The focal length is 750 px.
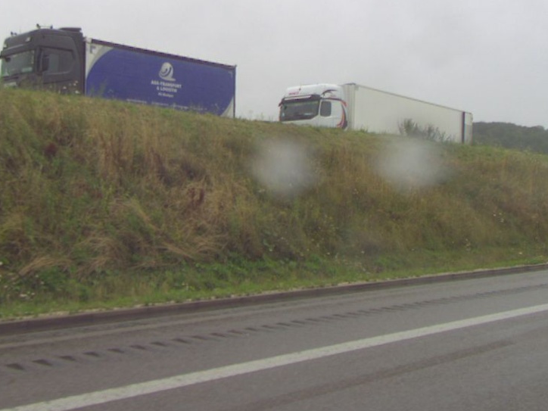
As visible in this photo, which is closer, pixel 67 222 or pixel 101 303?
pixel 101 303

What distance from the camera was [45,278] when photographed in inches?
478

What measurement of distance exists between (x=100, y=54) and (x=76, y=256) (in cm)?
1490

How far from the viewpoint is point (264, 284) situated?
44.0 ft

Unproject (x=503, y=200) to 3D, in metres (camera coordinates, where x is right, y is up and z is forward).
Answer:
(8.16, 0.19, 29.47)

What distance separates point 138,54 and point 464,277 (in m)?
15.9

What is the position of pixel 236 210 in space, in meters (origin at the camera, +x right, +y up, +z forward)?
(-0.84, -0.09, 16.55)

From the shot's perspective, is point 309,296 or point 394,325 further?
point 309,296

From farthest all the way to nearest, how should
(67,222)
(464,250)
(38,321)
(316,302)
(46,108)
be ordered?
(464,250)
(46,108)
(67,222)
(316,302)
(38,321)

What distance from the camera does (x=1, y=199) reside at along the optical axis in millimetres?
12789

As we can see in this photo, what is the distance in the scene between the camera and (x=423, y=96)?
44.7 meters

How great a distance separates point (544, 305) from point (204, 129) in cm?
1149

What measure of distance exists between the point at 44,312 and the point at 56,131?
8.20 m

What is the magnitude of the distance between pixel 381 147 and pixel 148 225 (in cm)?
1489

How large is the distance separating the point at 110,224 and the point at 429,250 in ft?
36.6

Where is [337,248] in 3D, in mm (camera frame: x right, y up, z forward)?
(1521, -1044, 19410)

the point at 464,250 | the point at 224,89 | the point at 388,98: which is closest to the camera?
the point at 464,250

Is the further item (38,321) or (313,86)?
(313,86)

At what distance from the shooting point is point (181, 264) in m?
14.9

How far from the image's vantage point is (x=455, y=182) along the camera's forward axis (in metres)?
28.9

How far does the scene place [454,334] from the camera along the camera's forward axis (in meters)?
9.20

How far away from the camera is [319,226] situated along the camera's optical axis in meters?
19.7

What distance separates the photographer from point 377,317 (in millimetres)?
10289
